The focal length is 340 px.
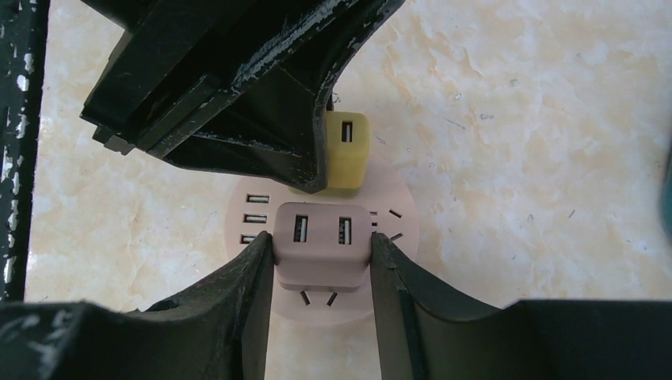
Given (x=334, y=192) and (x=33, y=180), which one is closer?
(x=334, y=192)

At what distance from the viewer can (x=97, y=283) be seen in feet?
0.684

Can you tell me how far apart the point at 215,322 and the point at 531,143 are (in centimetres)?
25.4

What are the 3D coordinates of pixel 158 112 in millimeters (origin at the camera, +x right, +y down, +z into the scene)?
(-52, -23, 100)

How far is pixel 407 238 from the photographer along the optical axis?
0.628 ft

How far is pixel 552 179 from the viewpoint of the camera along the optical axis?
244mm

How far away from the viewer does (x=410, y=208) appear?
0.199 meters

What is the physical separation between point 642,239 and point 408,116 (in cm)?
18.6

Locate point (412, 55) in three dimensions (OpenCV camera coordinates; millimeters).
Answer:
(57, -103, 257)

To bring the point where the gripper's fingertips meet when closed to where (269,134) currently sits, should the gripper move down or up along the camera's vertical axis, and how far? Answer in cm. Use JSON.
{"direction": "up", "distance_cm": 4.2}

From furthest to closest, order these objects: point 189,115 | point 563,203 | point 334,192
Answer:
point 563,203 > point 334,192 > point 189,115

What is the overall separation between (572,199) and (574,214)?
0.011m

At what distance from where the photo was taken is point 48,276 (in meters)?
0.207

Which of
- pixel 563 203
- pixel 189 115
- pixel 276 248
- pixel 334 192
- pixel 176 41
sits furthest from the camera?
pixel 563 203

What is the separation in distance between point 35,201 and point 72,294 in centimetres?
6.6

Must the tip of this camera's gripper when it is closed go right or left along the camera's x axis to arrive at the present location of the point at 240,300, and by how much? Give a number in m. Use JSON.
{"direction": "left", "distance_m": 0.020}

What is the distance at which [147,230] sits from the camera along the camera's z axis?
0.713ft

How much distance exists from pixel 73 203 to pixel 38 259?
0.125ft

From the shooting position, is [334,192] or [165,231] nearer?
[334,192]

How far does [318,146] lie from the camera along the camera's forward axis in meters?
0.133

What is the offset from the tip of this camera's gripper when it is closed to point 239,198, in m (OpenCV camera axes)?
(-0.053, -0.017, 0.053)

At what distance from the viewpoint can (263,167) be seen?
0.495 feet

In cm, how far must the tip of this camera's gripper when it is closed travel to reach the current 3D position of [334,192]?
5.0

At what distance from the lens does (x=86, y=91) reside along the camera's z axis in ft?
0.767

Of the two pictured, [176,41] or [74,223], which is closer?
[176,41]

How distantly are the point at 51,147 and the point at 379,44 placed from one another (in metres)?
0.238

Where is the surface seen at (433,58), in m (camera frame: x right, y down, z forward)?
(0.073, -0.101, 0.257)
